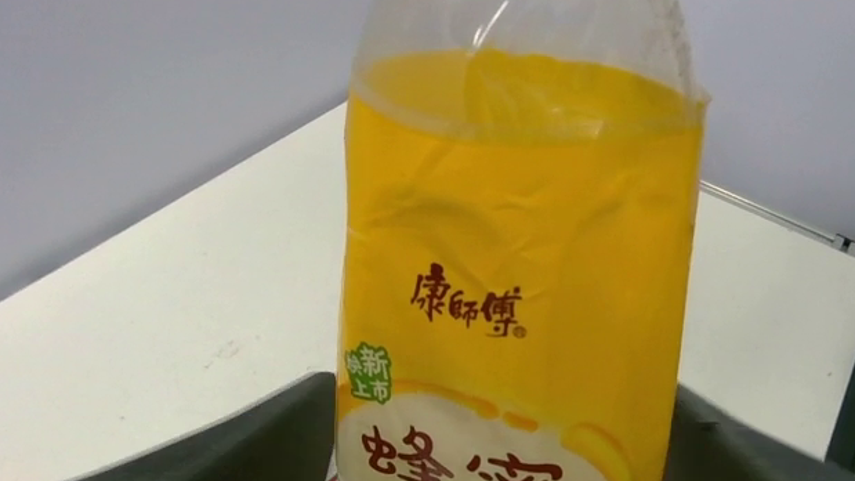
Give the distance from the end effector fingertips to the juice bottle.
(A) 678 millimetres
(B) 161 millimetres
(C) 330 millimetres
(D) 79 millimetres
D
